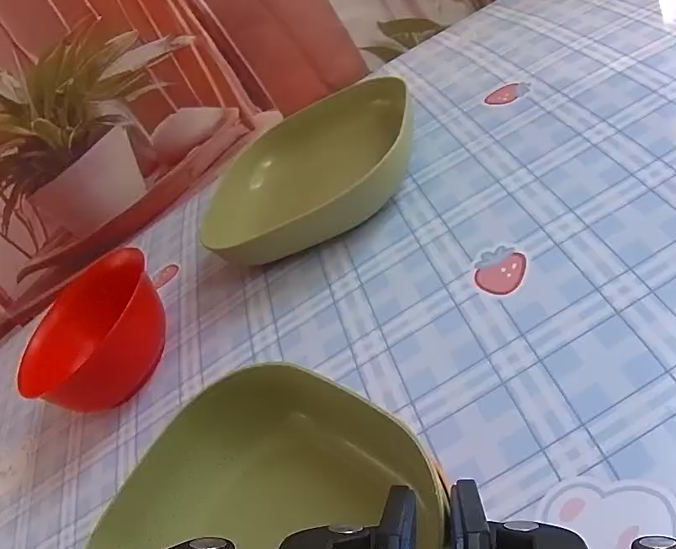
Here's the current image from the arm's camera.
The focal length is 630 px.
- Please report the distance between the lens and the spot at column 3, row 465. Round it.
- Approximately 43 cm
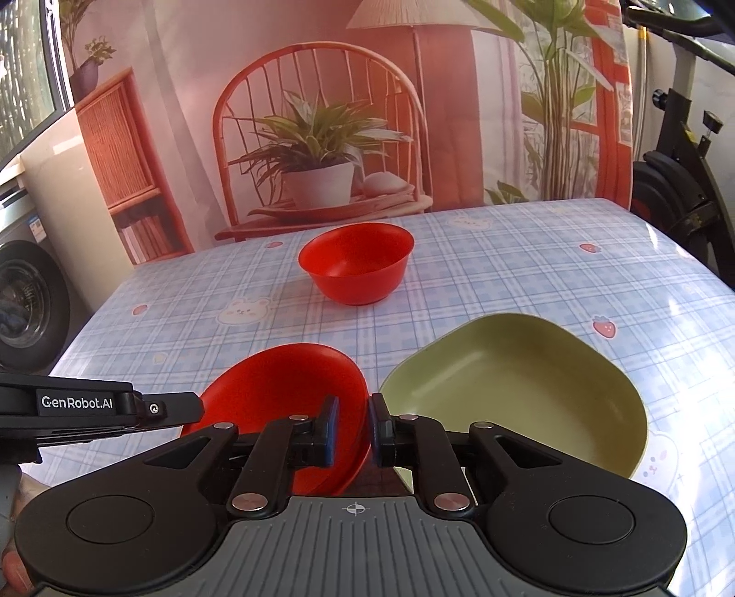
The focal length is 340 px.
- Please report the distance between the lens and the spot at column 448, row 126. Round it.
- Approximately 58 cm
